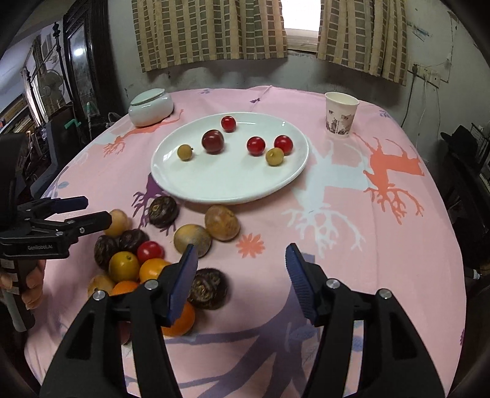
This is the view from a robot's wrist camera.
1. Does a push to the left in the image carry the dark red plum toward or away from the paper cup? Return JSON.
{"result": "away from"}
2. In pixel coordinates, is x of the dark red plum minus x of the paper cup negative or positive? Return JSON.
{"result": "negative"}
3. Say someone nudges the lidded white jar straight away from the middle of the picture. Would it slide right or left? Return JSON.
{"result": "left"}
